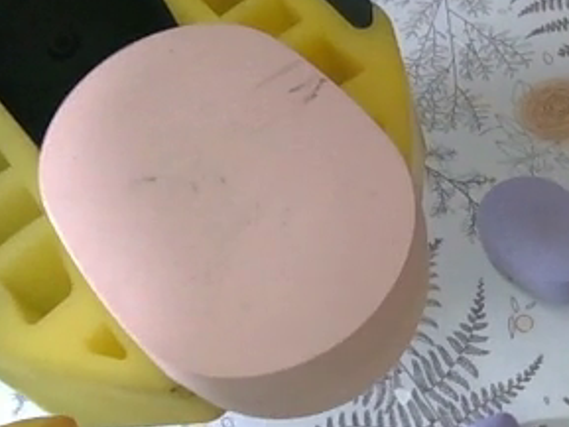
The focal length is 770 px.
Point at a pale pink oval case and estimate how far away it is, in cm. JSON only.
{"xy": [233, 160], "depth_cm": 9.7}
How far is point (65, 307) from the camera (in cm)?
10.8
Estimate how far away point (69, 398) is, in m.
0.107
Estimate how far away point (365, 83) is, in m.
0.124
